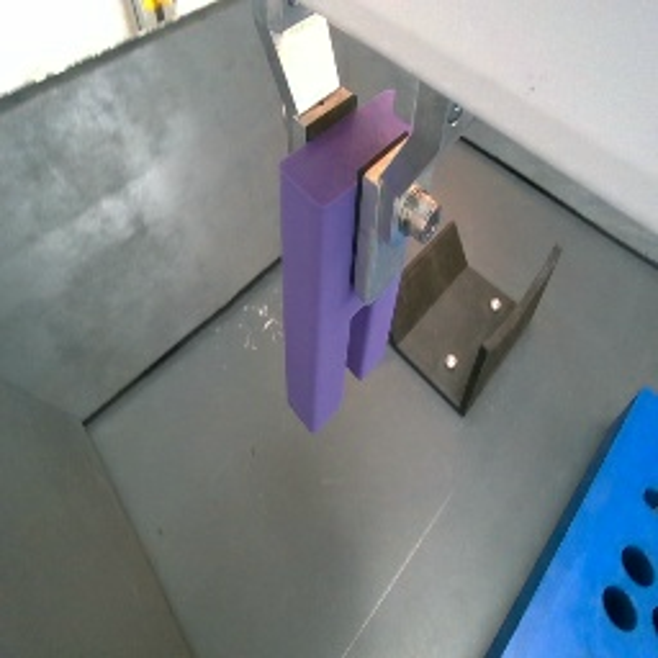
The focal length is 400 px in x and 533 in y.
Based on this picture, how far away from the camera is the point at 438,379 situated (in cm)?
36.6

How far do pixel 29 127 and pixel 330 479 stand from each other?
338 mm

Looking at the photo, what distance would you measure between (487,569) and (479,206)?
32.2 centimetres

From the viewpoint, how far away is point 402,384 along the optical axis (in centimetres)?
37.2

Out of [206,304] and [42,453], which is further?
[206,304]

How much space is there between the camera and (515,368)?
14.83 inches

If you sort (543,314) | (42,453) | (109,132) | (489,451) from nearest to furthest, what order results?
(42,453), (489,451), (109,132), (543,314)

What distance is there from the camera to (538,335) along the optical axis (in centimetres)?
39.5

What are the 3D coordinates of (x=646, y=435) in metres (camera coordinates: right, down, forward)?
(0.235, 0.056, 0.288)

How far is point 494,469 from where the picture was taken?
0.331 meters

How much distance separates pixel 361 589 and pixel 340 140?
0.246 m

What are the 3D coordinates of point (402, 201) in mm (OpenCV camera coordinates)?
(24, -29, 121)

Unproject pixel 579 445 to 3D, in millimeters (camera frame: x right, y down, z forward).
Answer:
(220, 73, 339)

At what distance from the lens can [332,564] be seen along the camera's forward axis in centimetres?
29.9

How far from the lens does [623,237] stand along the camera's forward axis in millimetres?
448

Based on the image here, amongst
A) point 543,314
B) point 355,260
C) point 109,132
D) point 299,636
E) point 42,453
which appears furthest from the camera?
point 543,314

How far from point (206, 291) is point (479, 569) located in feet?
0.989

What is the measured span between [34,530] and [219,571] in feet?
0.402

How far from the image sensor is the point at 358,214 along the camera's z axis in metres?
0.130

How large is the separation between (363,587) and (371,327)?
6.88 inches

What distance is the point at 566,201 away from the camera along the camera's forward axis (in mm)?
481

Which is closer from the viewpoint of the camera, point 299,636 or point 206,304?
point 299,636
